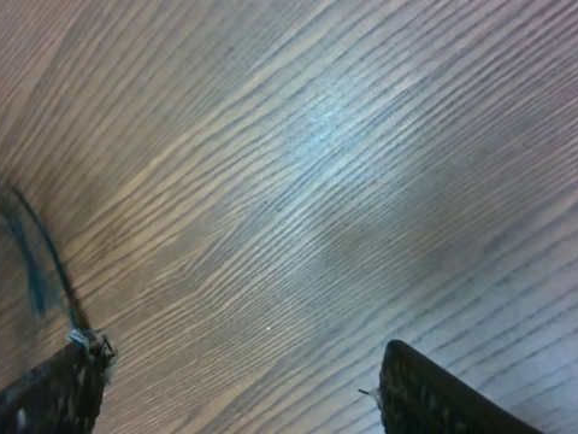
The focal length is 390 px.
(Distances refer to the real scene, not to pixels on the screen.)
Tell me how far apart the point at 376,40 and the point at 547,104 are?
0.310ft

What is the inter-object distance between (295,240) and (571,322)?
155 mm

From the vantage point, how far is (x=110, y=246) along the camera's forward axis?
0.286 m

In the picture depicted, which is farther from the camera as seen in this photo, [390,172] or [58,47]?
[58,47]

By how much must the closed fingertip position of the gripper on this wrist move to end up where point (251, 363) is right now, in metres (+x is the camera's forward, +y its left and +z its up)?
(0.176, 0.017, -0.067)

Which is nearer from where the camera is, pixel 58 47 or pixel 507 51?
pixel 507 51

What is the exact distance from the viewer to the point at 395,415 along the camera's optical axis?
0.089 meters

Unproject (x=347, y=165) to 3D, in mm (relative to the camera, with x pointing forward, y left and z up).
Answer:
(240, -34, 31)

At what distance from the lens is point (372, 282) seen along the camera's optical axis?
0.245m

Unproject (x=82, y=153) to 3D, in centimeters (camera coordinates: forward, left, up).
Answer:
(28.2, 15.7, 4.8)

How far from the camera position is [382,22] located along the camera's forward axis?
0.226m

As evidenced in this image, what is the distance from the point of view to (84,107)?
277mm

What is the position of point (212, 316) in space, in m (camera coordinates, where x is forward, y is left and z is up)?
(0.272, 0.054, -0.070)

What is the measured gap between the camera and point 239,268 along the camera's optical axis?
26.4cm

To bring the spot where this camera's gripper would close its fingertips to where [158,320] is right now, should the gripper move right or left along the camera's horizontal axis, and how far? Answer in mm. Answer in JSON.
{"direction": "left", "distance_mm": 88}

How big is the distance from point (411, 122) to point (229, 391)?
21.5cm

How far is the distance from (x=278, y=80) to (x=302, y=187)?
0.068 meters

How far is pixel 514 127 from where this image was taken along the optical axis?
0.218 meters

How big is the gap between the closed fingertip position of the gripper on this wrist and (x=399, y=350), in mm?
35

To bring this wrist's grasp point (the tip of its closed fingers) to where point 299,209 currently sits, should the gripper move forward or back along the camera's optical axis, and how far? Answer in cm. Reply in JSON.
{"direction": "forward", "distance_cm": 15.5}

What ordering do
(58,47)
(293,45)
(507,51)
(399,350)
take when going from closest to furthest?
1. (399,350)
2. (507,51)
3. (293,45)
4. (58,47)

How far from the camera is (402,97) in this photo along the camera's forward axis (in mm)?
229

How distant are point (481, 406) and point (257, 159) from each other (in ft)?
0.673

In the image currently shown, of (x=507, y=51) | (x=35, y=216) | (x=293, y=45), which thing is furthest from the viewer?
(x=35, y=216)

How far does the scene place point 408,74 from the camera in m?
0.226

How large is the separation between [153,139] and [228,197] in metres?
0.069

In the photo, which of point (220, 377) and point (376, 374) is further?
point (220, 377)
